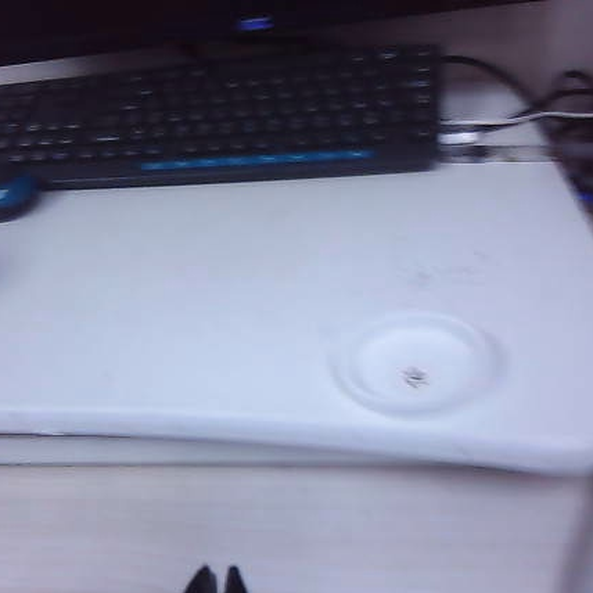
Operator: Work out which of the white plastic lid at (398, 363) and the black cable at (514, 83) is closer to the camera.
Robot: The white plastic lid
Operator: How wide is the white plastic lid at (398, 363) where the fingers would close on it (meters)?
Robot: About 0.074 m
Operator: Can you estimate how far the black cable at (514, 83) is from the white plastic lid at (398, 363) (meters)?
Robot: About 0.390 m
